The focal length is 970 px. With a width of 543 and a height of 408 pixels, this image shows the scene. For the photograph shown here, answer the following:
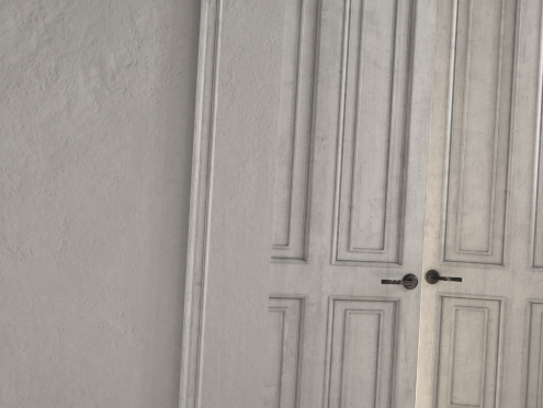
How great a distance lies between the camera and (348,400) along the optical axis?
4.94 m

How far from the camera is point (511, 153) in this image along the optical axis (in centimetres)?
524

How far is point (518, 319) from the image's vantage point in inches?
206

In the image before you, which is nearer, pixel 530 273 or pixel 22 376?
pixel 22 376

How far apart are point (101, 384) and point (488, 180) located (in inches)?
90.5

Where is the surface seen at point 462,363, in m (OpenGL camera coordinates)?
(1.06, -0.89, -5.32)

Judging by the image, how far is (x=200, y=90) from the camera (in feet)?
15.6

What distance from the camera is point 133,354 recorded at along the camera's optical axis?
4749 mm

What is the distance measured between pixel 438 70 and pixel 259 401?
2.05 m

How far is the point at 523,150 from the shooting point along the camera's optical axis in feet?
17.1

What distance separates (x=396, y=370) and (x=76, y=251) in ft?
5.54

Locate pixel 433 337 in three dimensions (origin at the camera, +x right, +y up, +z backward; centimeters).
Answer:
(90, -74, -535)

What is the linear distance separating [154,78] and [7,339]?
1398 mm

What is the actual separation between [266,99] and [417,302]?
129 cm

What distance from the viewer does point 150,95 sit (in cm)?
474

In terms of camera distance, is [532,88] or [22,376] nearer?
[22,376]

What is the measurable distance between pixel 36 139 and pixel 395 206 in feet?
5.81

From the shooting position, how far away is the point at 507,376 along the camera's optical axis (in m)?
5.24

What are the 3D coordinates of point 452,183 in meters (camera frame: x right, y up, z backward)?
(1.01, 0.11, -5.35)

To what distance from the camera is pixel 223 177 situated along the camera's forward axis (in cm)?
479
